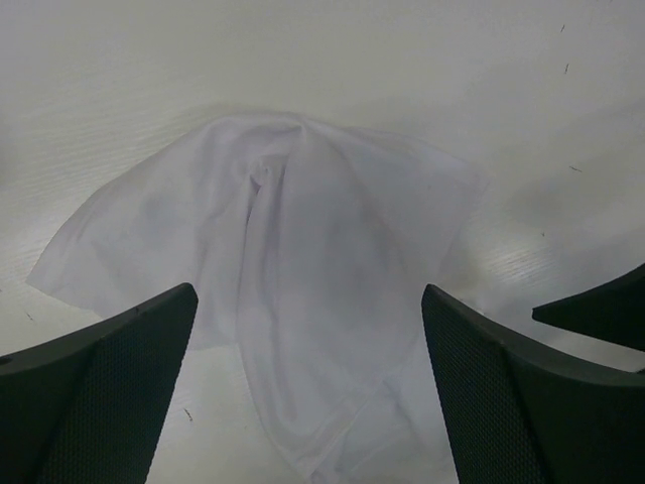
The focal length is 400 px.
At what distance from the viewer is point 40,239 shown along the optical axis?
0.30m

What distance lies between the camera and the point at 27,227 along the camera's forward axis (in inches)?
11.75

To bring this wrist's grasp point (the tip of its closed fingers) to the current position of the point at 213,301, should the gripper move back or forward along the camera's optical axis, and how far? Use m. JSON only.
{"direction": "forward", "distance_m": 0.183}

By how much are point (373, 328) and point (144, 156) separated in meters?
0.24

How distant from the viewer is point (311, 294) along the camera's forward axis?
13.73 inches

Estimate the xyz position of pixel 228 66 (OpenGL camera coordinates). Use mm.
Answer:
(-75, 144, -315)

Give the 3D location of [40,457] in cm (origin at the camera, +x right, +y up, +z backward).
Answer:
(-5.0, -3.7, -6.9)

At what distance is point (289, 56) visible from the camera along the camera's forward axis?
0.32 m

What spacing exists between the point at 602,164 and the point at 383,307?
0.27 m

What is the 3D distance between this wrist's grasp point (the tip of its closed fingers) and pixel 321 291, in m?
0.20

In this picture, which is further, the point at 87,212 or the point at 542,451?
the point at 87,212

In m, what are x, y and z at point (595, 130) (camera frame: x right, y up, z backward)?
(0.271, 0.115, -0.389)

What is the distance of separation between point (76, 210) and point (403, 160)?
272 millimetres

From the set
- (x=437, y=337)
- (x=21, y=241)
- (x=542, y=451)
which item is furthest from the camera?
(x=21, y=241)

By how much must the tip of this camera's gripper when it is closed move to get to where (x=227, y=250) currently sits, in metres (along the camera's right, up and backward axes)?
(-0.073, 0.013, -0.181)

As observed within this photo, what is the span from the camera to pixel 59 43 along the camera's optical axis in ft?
0.95

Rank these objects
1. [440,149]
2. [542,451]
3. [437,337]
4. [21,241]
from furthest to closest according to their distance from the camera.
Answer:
[440,149], [21,241], [437,337], [542,451]

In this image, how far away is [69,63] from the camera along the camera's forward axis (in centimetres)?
29.2

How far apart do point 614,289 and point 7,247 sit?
44.8 centimetres

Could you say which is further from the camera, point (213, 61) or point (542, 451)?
point (213, 61)

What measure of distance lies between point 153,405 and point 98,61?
11.34 inches

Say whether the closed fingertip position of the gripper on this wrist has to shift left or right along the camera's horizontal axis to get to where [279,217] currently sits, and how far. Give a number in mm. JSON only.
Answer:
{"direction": "left", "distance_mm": 30}

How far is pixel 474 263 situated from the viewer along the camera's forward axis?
1.240 feet

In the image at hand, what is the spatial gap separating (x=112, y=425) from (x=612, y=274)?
478mm

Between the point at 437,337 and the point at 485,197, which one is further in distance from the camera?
the point at 485,197

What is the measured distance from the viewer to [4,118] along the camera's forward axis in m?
0.29

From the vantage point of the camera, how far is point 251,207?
331mm
